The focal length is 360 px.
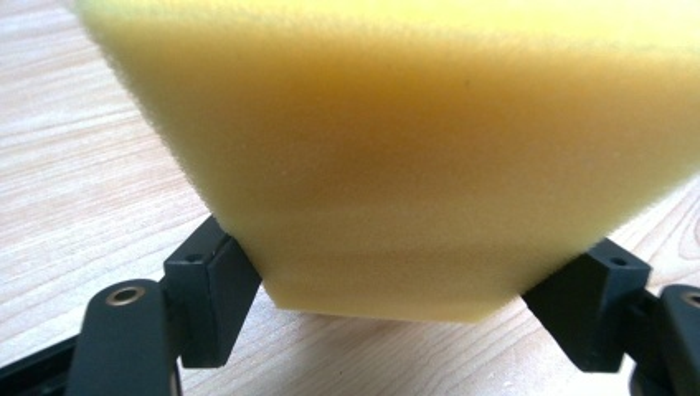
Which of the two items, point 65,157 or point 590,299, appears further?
point 65,157

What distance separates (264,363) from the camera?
13.8cm

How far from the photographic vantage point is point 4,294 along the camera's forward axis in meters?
0.144

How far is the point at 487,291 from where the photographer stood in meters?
0.086

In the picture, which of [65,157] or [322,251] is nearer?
[322,251]

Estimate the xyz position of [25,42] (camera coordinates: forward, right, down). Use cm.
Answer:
(22.3, -20.3, -9.8)

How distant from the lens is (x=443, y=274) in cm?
7.7

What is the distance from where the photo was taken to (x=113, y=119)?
19.6cm

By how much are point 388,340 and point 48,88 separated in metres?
0.232

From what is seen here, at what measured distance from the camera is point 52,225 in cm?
16.1

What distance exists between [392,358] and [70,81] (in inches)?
9.19

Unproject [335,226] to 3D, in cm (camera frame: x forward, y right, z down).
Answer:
(6.2, -0.2, 0.5)

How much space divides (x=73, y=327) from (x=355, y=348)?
111 mm

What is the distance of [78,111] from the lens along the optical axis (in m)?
0.197

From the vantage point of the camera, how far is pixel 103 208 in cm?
16.7

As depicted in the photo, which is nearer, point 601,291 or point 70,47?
point 601,291

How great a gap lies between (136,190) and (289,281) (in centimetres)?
12.5
